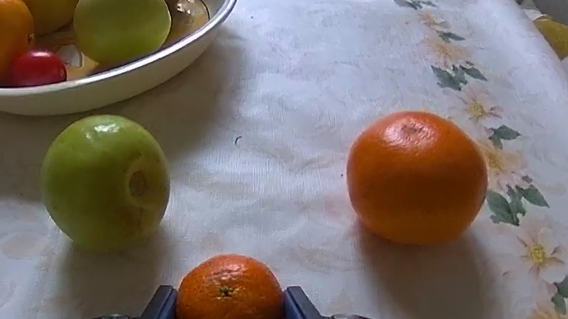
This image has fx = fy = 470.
Q: Can you estimate how wide the green apple at (x=106, y=183) actually is (inches)?
A: 1.9
Q: Let me know the depth of the green apple at (x=106, y=183). I need it in inches.
A: 6.3
Q: I want to know how far the red tomato at (x=39, y=67) is from the green apple at (x=106, y=183). I need it in inches.
A: 4.2
